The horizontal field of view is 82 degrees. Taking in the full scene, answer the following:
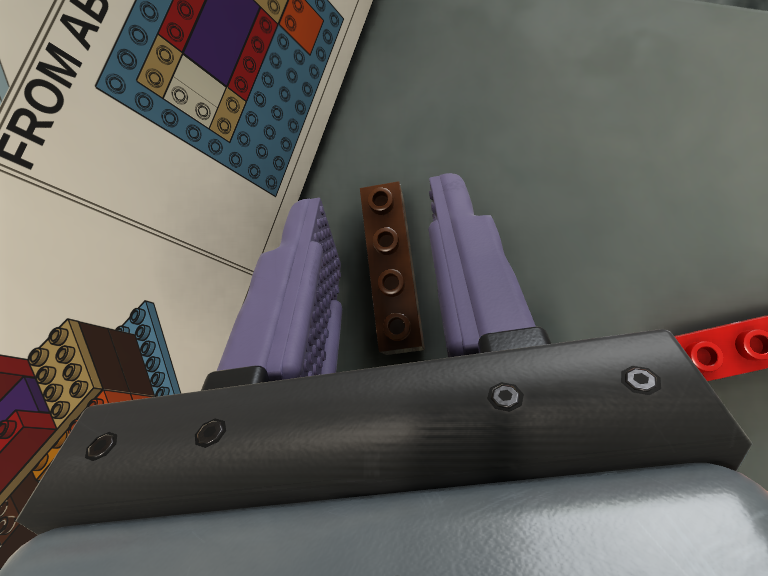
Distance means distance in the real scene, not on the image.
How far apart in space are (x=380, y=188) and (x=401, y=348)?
0.060m

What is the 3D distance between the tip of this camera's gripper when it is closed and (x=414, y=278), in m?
0.032

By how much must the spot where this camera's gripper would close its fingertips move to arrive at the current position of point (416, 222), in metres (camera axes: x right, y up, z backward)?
(0.014, 0.005, -0.033)

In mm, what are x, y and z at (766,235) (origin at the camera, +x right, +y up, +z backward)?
(143, 20, -165)

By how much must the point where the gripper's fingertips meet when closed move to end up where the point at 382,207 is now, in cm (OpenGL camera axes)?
(0.0, 0.8, -1.2)

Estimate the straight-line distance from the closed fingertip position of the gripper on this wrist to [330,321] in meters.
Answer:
0.042

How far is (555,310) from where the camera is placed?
0.170 metres

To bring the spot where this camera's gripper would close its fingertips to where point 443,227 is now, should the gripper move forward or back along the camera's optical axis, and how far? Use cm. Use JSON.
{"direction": "back", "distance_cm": 3.6}

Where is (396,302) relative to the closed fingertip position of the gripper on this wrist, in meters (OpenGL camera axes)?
(0.005, -0.027, -0.008)

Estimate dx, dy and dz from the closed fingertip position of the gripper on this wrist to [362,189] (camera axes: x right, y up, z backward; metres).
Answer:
(-0.008, 0.016, -0.019)

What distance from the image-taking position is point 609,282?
6.68 inches

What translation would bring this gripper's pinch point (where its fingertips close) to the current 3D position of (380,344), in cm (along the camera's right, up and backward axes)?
(-0.1, -4.2, -0.6)

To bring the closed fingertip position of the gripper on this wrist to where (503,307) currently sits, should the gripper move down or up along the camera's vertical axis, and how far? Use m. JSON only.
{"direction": "down", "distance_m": 0.026}

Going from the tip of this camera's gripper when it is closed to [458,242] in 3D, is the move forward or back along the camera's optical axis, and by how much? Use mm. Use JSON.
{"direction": "back", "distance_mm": 44}

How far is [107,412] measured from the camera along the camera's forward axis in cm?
7.3

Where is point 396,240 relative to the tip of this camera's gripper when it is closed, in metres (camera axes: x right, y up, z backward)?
(0.005, -0.005, -0.008)

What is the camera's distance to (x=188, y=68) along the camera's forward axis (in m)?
0.148

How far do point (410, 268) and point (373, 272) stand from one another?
0.045 ft

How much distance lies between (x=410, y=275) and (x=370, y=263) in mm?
16

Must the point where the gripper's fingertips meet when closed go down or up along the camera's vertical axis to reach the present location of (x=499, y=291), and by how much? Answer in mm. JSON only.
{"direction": "down", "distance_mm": 23}
